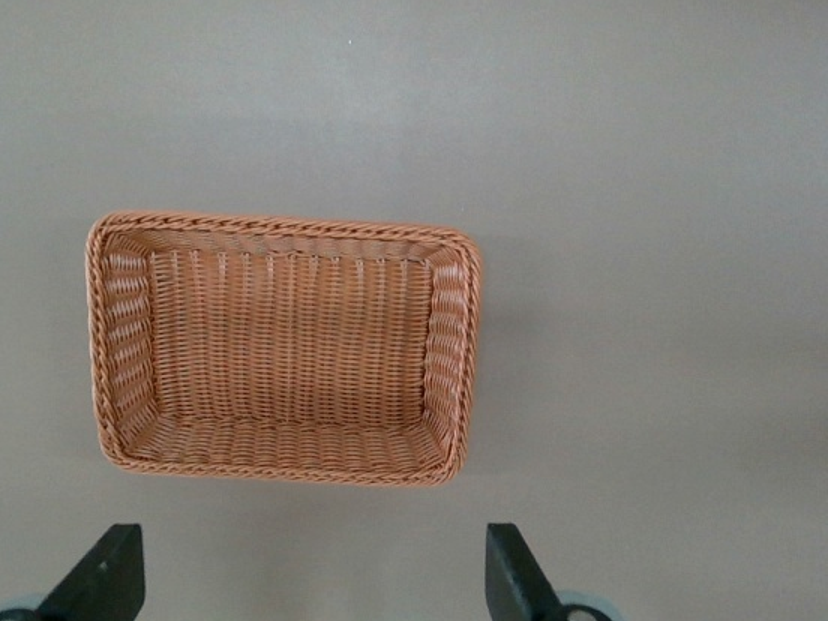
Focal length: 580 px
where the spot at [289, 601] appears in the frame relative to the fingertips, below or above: Below.
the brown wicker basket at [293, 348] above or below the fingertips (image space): Above.
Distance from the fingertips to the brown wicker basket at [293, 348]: 42 cm.
